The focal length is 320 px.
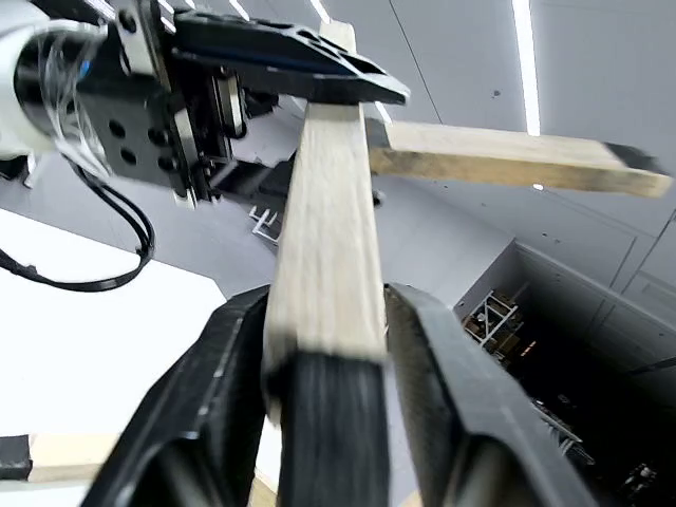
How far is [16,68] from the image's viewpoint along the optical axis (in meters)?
0.146

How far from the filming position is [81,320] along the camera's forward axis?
1.424 feet

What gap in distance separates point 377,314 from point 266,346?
2.4 cm

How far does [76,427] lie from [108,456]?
1.180 feet

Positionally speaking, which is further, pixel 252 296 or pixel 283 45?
pixel 283 45

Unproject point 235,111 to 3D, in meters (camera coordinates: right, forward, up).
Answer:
(-0.048, 0.153, 0.077)

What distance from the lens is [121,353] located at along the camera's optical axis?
433mm

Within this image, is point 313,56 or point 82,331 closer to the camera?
point 313,56

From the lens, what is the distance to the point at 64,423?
307 mm

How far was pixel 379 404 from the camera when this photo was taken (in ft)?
0.192

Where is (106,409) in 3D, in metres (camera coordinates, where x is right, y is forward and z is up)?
(-0.252, 0.353, -0.150)

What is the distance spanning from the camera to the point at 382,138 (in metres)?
0.132

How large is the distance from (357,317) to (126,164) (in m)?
0.146

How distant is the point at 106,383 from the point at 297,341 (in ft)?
1.403

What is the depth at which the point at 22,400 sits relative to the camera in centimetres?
29.9

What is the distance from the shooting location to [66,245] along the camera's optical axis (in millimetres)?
545

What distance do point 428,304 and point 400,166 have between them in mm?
81

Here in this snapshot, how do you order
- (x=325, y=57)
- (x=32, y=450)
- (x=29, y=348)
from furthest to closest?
(x=29, y=348), (x=32, y=450), (x=325, y=57)

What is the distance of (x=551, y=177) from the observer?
139 mm

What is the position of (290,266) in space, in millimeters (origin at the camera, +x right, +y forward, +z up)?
(-10, 74, 2)

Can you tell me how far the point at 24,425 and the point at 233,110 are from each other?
1.112ft

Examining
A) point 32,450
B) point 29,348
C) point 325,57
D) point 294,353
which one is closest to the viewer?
point 294,353

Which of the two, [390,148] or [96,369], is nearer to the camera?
[390,148]
